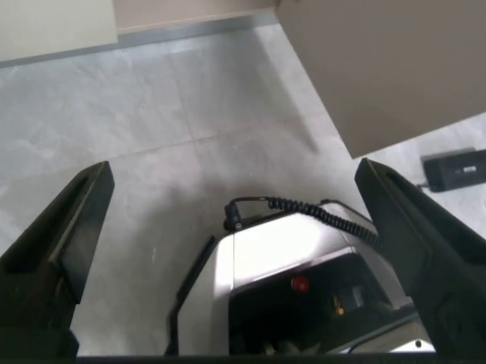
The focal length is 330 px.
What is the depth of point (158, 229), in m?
0.747
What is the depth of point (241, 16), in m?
0.698
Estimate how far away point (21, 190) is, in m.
0.699
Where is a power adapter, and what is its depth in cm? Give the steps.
Position in the image: (460, 167)
Opposite edges: (459, 153), (465, 186)
Span in the image = √((465 − 459)² + (186 − 153)²) = 34 px
Actual span ≈ 8.9 cm
Depth = focal length × actual span / span in the image = 330 × 8.9 / 34 = 86.4 cm
